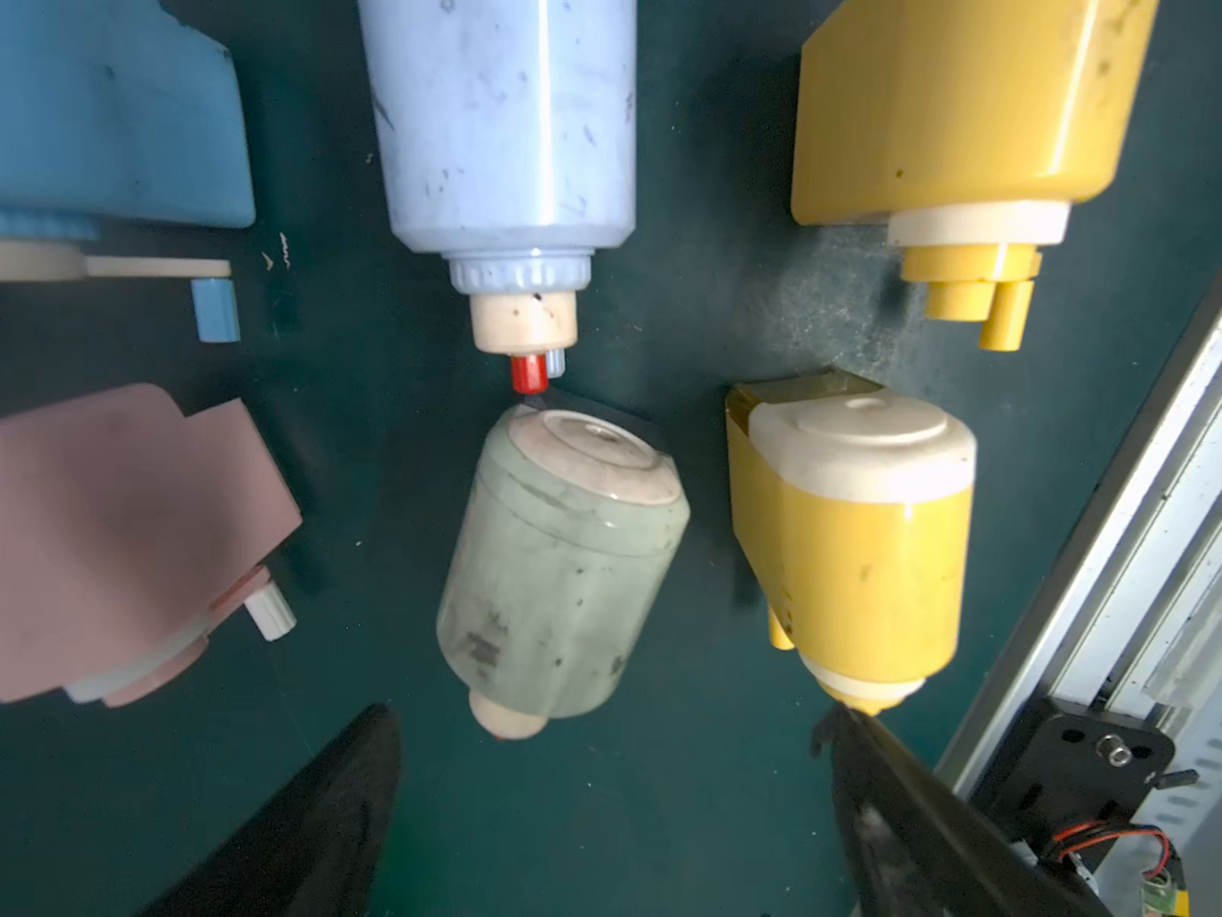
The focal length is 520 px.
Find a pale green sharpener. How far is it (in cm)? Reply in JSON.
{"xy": [564, 558], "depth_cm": 11.3}
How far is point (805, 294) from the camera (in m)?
0.186
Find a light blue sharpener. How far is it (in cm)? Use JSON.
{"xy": [509, 120], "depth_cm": 9.2}
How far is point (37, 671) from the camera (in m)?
0.132
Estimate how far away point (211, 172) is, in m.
0.152
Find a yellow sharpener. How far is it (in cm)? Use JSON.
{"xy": [857, 558], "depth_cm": 12.2}
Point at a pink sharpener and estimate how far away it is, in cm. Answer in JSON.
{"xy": [77, 540], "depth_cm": 12.5}
